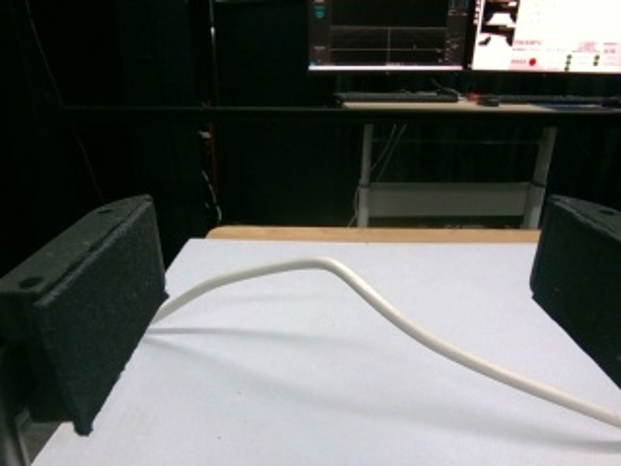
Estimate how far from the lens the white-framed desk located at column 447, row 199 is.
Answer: 202 cm
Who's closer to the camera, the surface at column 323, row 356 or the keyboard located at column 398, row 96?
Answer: the surface at column 323, row 356
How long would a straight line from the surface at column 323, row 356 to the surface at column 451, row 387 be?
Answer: 9 cm
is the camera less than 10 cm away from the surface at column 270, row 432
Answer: no
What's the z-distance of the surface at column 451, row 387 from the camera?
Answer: 27 cm
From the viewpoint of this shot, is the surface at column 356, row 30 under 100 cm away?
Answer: no
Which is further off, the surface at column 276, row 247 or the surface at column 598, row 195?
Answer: the surface at column 598, row 195
